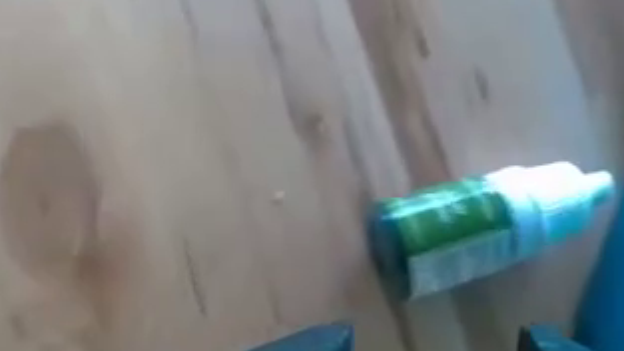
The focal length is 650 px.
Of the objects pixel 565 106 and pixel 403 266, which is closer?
pixel 403 266

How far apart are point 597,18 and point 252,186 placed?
0.085 meters

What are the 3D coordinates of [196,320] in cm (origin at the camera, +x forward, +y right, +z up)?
(12.2, -2.1, -2.7)

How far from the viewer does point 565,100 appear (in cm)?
13.8

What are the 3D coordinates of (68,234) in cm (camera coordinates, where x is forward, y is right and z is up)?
(12.3, -4.4, -1.1)

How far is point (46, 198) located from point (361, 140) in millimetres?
60

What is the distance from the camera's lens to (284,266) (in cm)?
12.6

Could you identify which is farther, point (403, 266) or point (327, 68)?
point (327, 68)

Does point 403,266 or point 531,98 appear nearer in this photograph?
point 403,266

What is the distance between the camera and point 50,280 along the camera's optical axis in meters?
0.121

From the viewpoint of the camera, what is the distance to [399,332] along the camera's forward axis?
0.126 meters

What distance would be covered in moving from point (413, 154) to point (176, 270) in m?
0.052

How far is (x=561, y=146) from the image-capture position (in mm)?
136

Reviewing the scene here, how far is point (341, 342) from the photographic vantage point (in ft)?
0.316

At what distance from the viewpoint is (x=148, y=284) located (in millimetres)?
123

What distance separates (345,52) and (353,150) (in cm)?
2.0

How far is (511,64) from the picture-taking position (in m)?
0.138

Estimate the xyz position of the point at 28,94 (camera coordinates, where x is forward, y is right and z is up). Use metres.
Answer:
(0.126, -0.051, 0.014)

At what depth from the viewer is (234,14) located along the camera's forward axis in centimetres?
13.3

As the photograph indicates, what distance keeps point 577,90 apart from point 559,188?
0.033m

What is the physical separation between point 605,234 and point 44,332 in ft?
0.371
